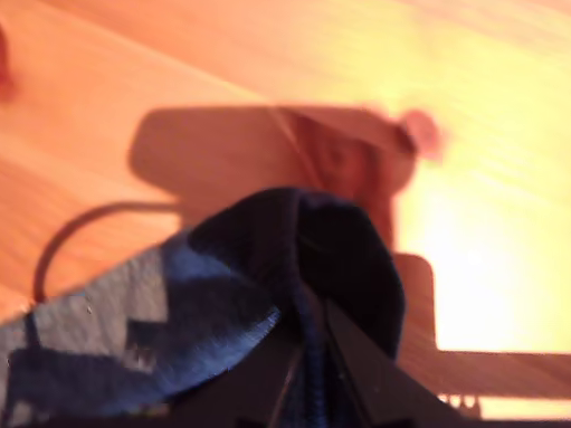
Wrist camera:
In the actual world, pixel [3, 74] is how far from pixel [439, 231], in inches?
approx 6.2in
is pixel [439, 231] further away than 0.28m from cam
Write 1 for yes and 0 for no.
0
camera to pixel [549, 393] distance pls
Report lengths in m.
Estimated at 0.151m.
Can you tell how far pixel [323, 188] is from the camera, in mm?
Estimated at 164mm.
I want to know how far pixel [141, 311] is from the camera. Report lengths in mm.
169mm from the camera.
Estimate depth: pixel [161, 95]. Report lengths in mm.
Looks like 174mm.
